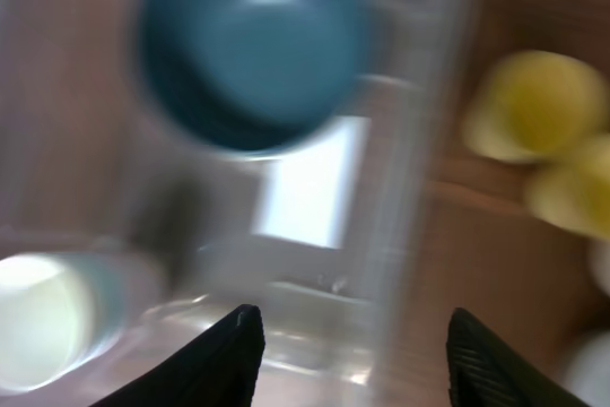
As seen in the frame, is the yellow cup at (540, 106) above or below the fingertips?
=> Above.
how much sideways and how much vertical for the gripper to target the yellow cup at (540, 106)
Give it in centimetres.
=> Right by 13.9 cm and up by 2.3 cm.
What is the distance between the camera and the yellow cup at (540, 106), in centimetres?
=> About 26.8 cm.
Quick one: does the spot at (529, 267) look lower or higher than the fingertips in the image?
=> Higher.
